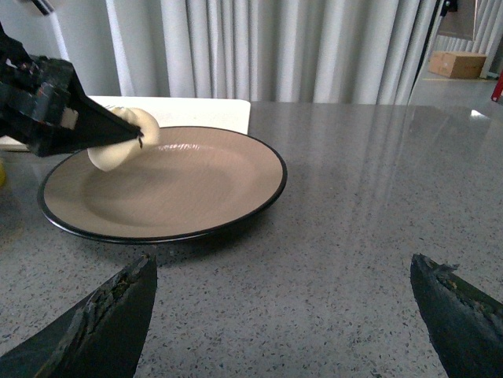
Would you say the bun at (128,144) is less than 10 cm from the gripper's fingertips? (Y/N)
N

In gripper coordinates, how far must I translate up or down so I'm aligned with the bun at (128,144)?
Down 0.035 m

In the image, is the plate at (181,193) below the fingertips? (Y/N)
N

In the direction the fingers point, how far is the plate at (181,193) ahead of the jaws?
0.205 m

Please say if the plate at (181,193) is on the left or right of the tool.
Left

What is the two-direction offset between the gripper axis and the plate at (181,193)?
Left 0.081 m, then down 0.094 m

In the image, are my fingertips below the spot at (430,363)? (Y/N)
N

